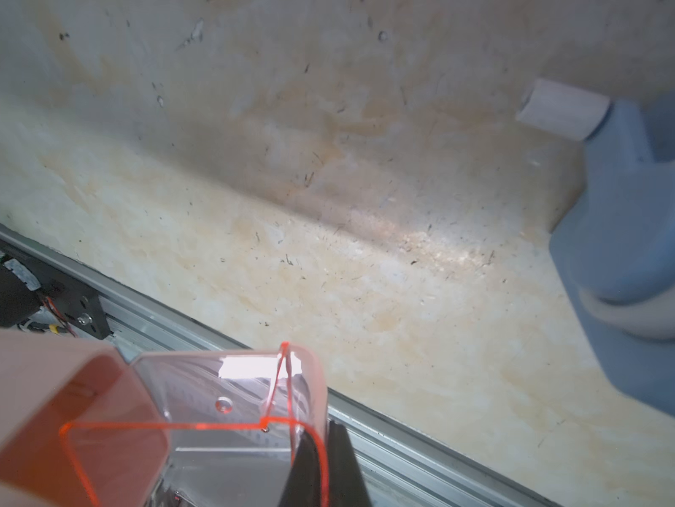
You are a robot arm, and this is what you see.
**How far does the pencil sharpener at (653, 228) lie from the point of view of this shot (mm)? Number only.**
55

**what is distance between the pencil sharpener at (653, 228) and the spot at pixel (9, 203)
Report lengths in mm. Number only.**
416

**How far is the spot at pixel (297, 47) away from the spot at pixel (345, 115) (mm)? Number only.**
31

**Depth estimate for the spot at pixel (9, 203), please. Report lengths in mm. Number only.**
253

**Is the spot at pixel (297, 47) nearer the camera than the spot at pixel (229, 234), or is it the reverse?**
spot at pixel (297, 47)

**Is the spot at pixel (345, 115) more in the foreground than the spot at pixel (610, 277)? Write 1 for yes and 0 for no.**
0

